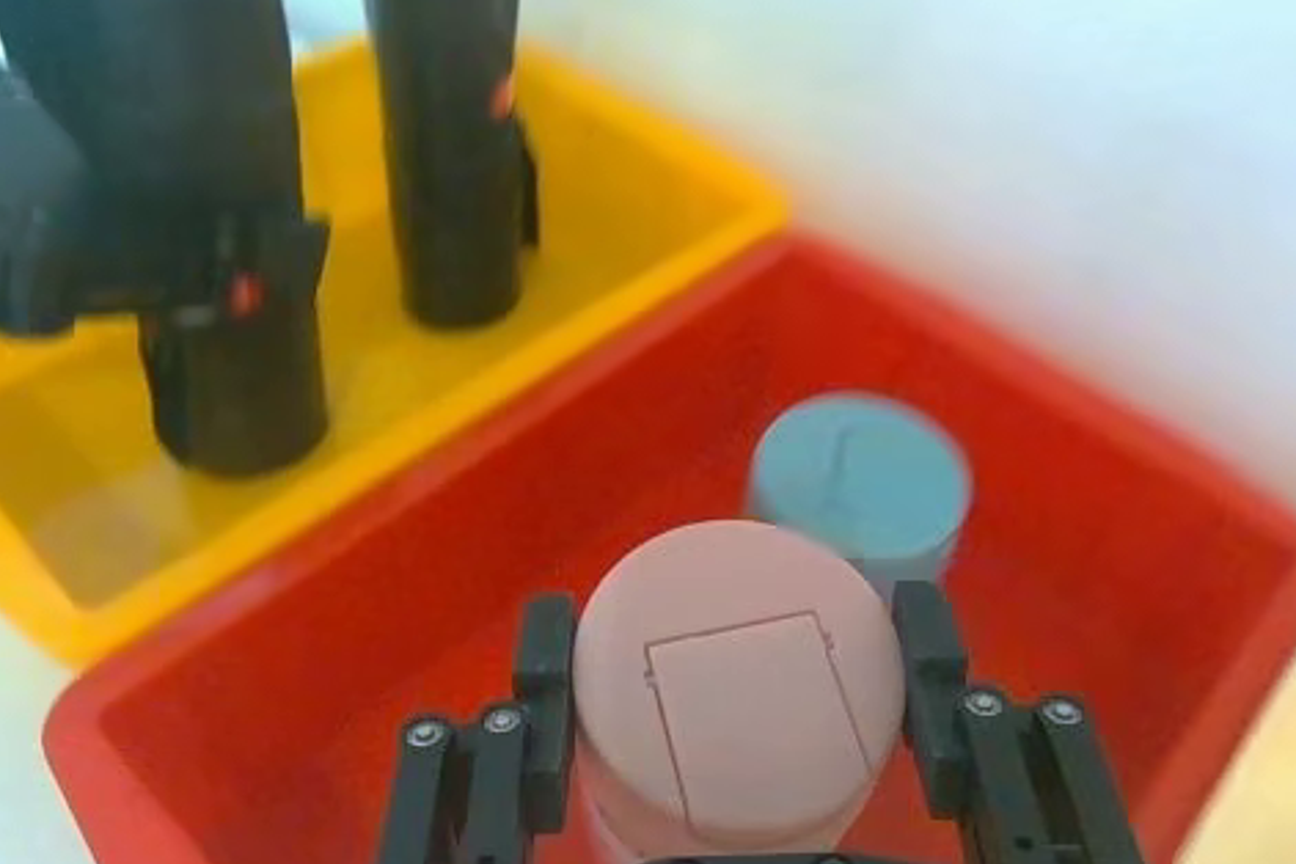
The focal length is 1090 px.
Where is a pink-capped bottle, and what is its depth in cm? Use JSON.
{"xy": [722, 716], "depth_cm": 15.6}
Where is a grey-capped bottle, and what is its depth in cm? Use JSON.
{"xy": [859, 488], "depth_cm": 24.2}
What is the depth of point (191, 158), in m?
0.24
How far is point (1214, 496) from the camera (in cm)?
26.8
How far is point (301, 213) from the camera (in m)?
0.28
